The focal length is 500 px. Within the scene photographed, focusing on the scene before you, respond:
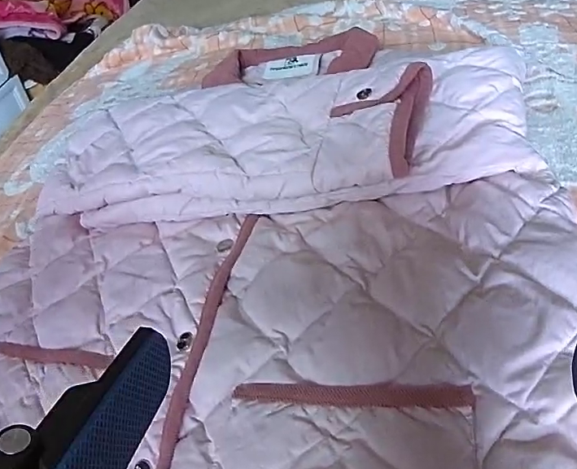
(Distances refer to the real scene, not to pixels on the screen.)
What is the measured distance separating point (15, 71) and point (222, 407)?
179.4 cm

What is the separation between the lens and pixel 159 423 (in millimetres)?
296

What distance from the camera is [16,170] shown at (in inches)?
28.00

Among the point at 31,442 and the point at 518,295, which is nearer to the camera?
the point at 31,442

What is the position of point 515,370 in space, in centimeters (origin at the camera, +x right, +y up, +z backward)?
(11.8, -7.4, -23.9)

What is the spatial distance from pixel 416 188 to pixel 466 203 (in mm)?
47

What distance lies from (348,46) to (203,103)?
0.21 m

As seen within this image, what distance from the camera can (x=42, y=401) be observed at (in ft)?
1.07

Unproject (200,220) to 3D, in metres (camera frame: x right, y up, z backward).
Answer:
(-0.080, 0.012, -0.448)

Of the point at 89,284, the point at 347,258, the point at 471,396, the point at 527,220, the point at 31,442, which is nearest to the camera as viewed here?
the point at 31,442

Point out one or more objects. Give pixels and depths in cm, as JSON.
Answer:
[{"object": "coat", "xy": [335, 355], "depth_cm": 29.5}]

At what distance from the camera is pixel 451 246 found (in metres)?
0.33

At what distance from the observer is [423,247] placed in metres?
0.34

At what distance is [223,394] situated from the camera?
0.30 m

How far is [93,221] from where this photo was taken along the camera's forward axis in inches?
18.94

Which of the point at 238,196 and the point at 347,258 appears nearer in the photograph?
the point at 347,258

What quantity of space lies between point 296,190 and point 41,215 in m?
0.32

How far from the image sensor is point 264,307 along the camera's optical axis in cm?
34.3
